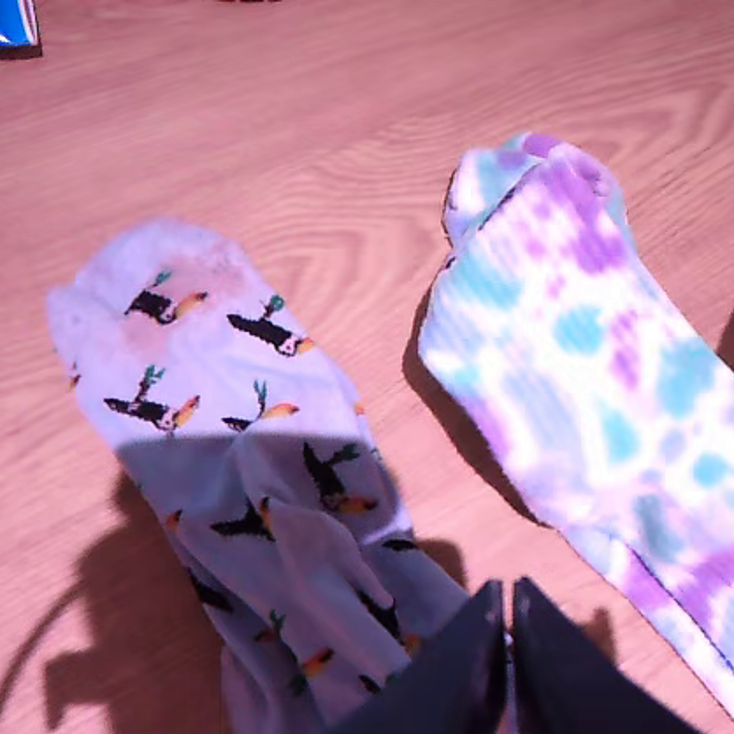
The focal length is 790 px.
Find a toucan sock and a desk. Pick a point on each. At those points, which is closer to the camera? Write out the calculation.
Toucan sock: at (241, 473), depth ≈ 24.4 cm
Desk: at (313, 125), depth ≈ 34.6 cm
Depths: 24.4 < 34.6
Closer to the camera: toucan sock
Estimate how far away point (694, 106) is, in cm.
38.3
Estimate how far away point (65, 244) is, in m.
0.309
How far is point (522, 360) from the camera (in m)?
0.270
